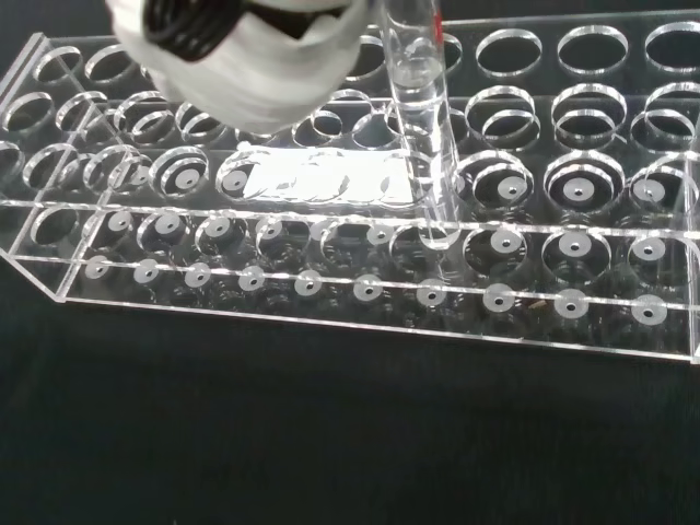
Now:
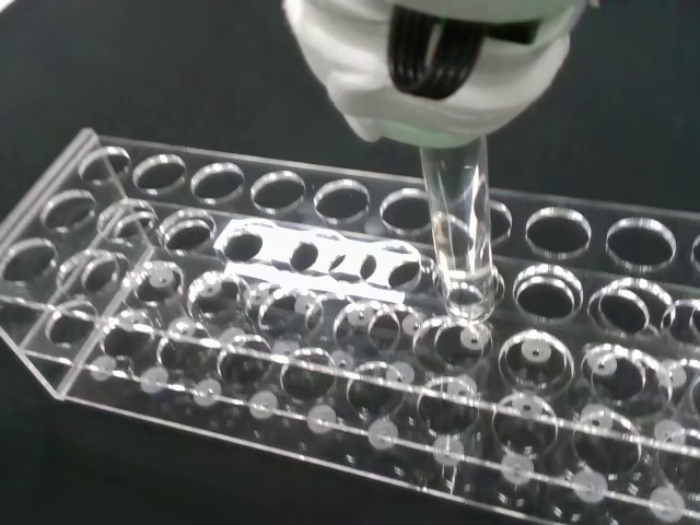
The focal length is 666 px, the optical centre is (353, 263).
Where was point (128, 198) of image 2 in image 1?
[85, 91]
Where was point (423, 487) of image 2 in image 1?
[410, 328]
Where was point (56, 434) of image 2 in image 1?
[64, 333]
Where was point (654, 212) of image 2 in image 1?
[605, 16]
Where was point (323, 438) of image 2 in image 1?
[314, 300]
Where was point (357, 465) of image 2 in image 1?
[348, 318]
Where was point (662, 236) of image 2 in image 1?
[615, 39]
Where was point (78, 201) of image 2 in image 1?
[36, 103]
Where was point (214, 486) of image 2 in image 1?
[218, 356]
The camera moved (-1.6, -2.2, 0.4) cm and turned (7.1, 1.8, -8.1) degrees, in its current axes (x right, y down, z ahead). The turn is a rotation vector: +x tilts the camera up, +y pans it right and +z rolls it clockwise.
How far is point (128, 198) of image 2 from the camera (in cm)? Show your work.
Match in image 1: (85, 91)
Lens distortion: small
With the camera's turn undone = (85, 91) rotated by (-7.1, -1.8, 8.1) degrees = (89, 138)
Parallax in y = 138 - 198 = -60 px
Pixels from centre = 138 - 263 = -125 px
Depth = (focal length · move down - pixels from centre · move ahead) / parallax = (666 · (-2.2) - (-125) · 0.4) / (-60) = (-1465.2 - (-50)) / (-60) = -1415.2 / (-60) = 23.6 cm
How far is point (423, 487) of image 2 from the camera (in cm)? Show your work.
Match in image 1: (410, 328)
Lens distortion: small
With the camera's turn undone = (410, 328) rotated by (-7.1, -1.8, 8.1) degrees = (374, 418)
Parallax in y = 418 - 487 = -69 px
Pixels from centre = 418 - 263 = 155 px
Depth = (focal length · move down - pixels from centre · move ahead) / parallax = (666 · (-2.2) - 155 · 0.4) / (-69) = (-1465.2 - 62) / (-69) = -1527.2 / (-69) = 22.1 cm
